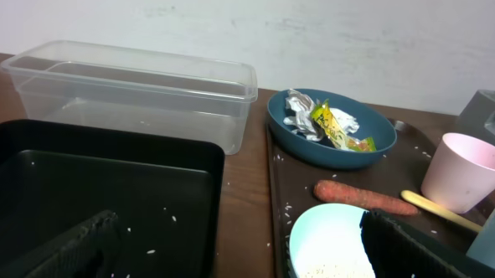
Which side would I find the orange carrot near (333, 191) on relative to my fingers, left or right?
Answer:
right
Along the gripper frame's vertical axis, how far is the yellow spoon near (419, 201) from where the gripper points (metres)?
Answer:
0.164 metres down
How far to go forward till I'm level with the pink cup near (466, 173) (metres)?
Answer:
approx. 0.182 metres
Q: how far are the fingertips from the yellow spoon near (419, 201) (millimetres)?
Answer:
approx. 344 millimetres
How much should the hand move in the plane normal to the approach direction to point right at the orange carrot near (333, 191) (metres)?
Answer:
0.111 metres right and 0.137 metres down
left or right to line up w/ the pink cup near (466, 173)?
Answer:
right
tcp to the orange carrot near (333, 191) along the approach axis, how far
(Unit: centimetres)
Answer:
approx. 18.5 centimetres
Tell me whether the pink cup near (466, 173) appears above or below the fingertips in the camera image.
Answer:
above
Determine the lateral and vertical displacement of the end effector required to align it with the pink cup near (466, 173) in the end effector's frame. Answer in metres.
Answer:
0.257 metres right and 0.110 metres down
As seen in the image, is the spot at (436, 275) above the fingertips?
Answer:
no
